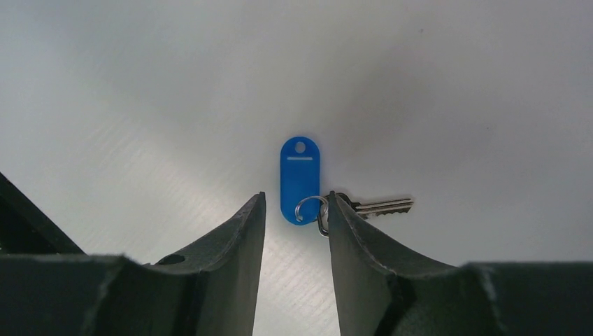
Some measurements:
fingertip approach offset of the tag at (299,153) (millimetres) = 32
